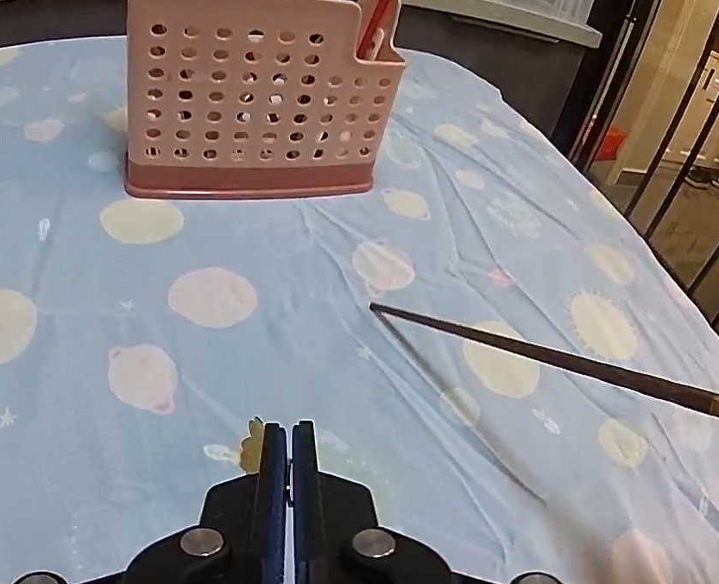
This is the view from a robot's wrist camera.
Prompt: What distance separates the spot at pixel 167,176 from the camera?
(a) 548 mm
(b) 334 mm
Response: b

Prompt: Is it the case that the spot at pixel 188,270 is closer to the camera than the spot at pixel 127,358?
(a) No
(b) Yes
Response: a

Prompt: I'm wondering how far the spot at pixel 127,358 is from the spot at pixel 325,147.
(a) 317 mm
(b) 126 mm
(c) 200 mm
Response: c

